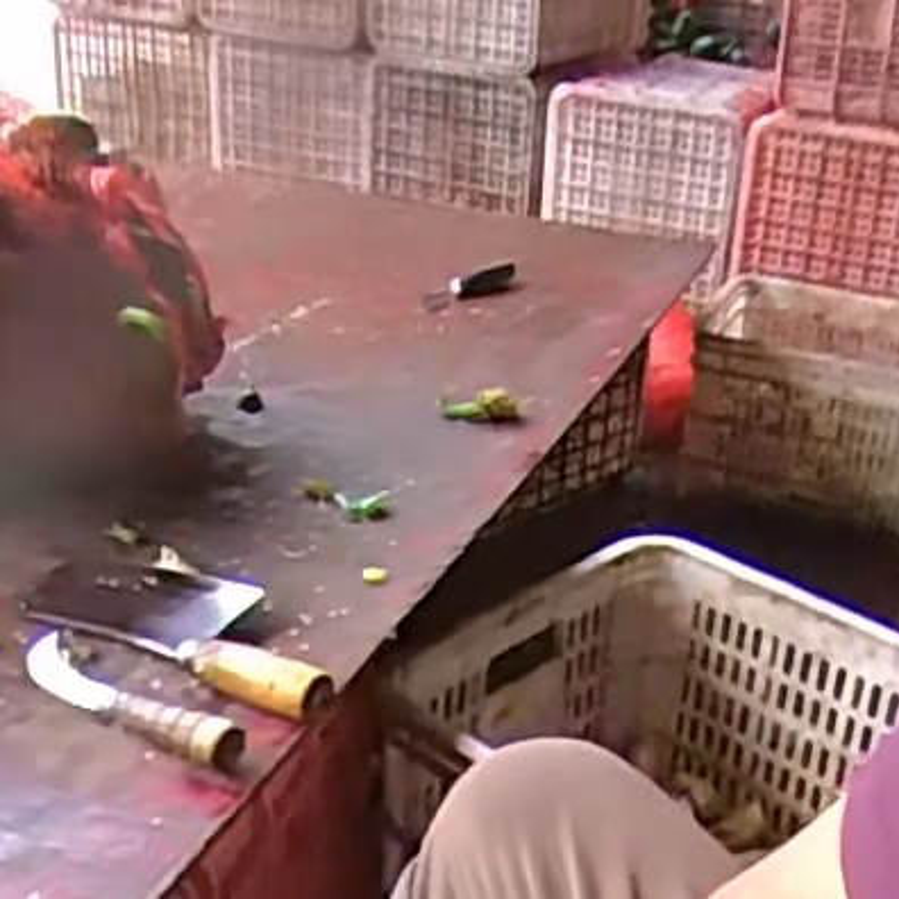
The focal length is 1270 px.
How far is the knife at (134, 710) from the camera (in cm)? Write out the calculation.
Edges: (25, 648), (240, 760)
Actual size across the view: about 13.9 cm
Size in the image = sqrt((240 - 25)^2 + (760 - 648)^2) = 242 px
Depth = focal length * actual size / size in the image = 1270 * 13.9 / 242 = 72.9 cm
